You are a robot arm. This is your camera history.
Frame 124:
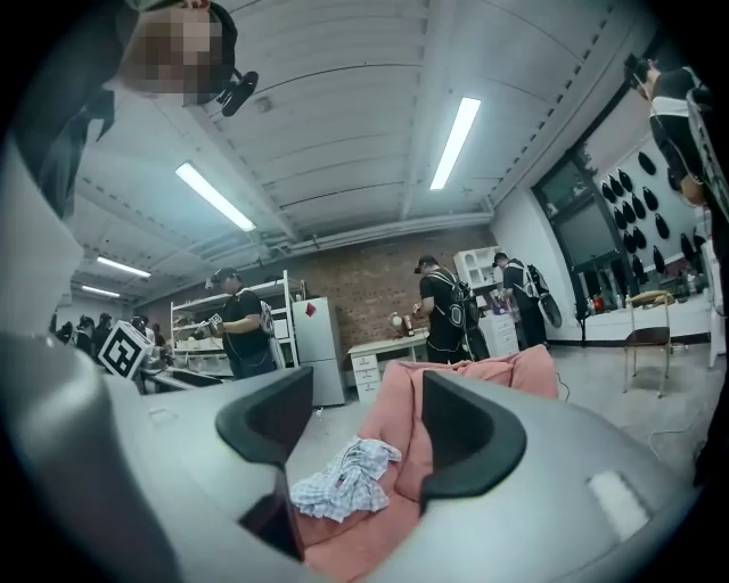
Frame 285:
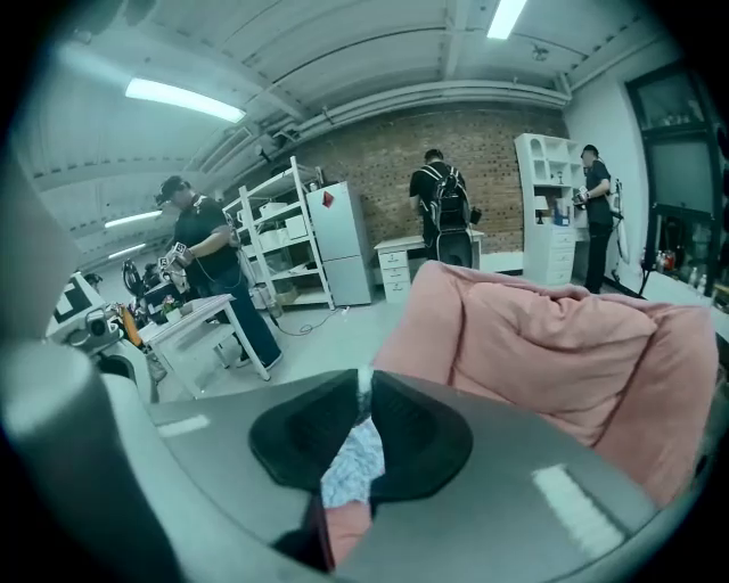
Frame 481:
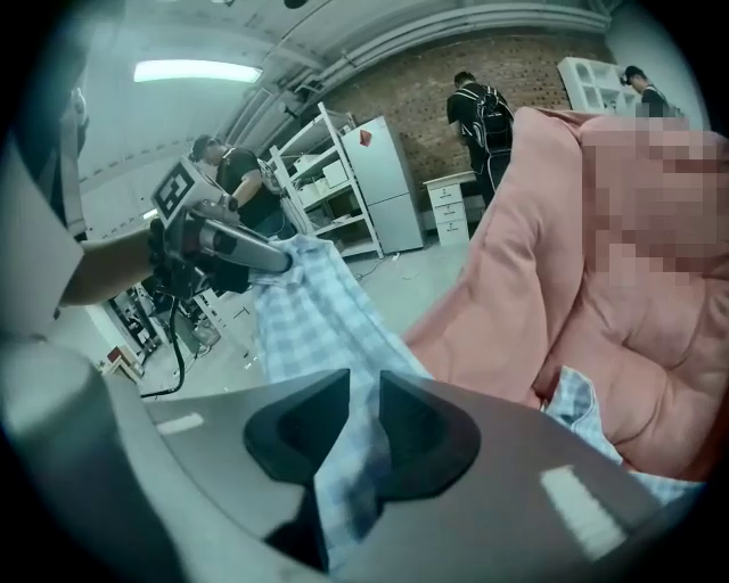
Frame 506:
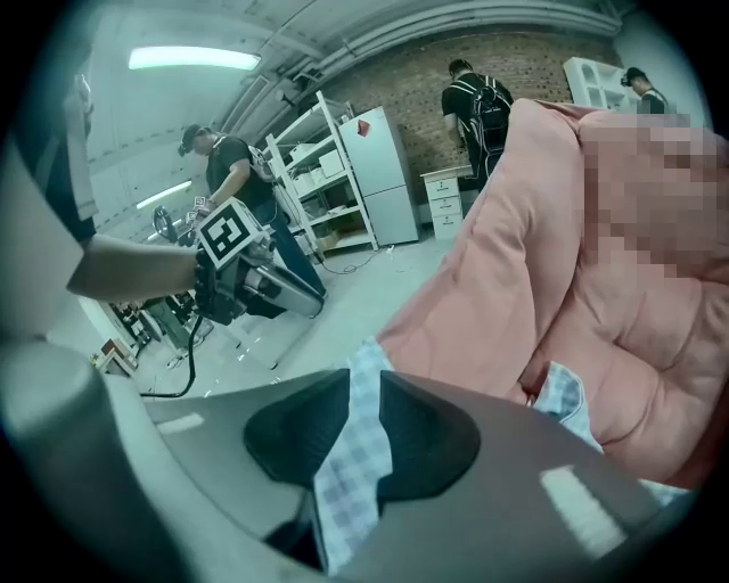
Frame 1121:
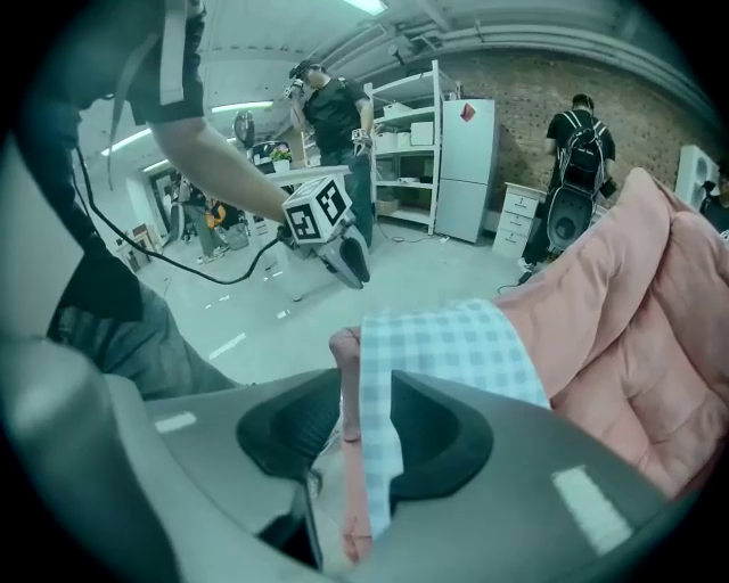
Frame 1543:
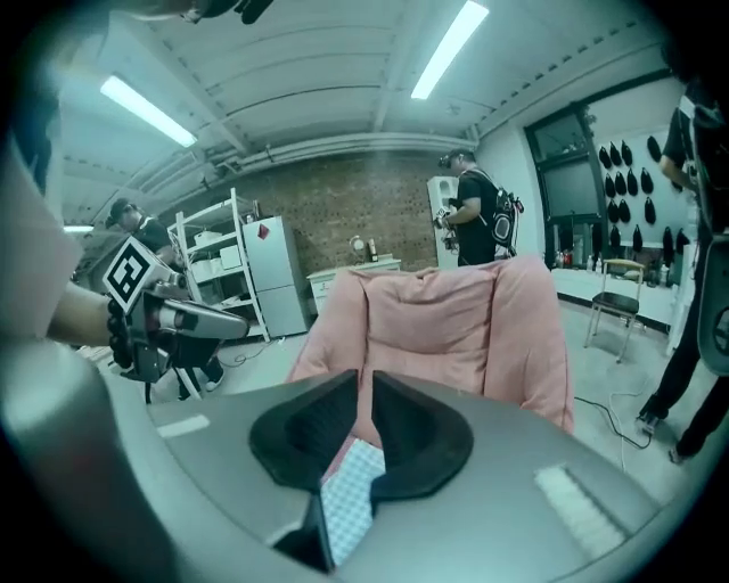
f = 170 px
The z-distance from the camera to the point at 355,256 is 266 cm.
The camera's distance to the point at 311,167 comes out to 229 cm.
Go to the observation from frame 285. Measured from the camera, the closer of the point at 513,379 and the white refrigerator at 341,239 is the point at 513,379.
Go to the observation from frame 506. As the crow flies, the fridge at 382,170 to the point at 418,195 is 69 cm.
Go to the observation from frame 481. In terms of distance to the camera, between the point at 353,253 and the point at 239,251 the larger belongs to the point at 353,253.
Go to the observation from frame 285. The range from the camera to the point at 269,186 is 192 cm.
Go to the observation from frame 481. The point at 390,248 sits 212 cm from the camera.
